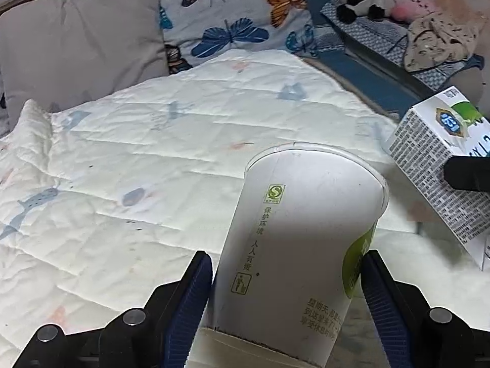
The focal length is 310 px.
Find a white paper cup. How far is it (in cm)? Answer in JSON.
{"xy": [300, 248], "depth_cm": 10.7}
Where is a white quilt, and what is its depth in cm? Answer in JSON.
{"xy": [93, 188], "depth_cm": 25.8}
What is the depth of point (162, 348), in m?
0.07
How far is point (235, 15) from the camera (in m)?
0.92
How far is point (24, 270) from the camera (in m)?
0.19
